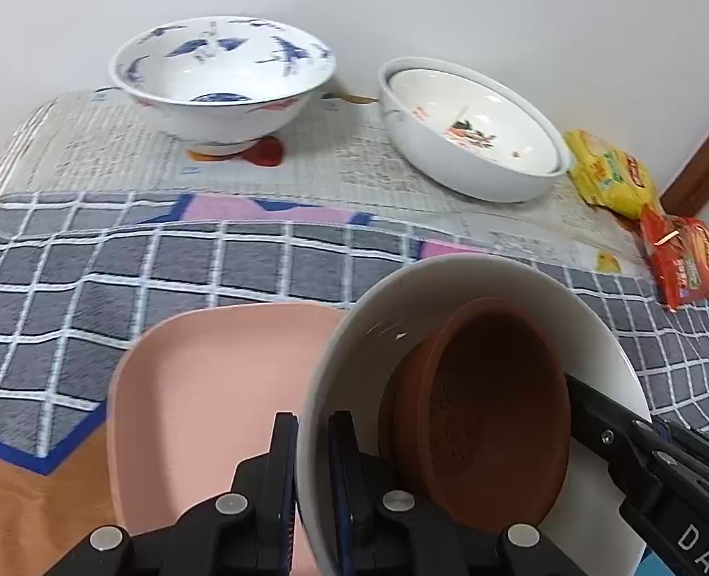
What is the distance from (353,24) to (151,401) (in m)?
0.394

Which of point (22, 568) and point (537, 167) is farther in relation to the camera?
point (537, 167)

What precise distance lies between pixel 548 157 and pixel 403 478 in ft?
1.232

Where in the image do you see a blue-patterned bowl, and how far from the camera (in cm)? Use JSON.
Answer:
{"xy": [223, 81], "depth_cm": 34.8}

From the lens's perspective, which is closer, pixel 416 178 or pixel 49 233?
pixel 49 233

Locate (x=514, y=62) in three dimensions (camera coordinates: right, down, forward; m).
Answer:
(0.198, -0.273, 0.410)

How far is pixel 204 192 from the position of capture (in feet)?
0.940

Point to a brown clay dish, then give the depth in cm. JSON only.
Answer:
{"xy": [489, 410], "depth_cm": 12.9}

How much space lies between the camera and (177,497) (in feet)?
0.535

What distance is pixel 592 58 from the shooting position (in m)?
0.398

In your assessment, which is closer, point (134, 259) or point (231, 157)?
point (134, 259)

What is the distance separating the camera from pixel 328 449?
9.3 cm

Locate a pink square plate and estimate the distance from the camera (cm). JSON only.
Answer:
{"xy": [200, 383], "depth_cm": 19.7}

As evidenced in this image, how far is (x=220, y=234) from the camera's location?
0.252 m

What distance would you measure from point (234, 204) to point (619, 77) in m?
0.535

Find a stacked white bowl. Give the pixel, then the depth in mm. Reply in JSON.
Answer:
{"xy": [476, 133], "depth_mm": 420}

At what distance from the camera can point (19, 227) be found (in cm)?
22.8

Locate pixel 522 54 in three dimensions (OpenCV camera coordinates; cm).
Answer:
(20.8, -28.2, 40.0)

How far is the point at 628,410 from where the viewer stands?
111 millimetres

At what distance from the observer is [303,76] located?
12.77 inches

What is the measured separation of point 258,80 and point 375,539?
39.3cm
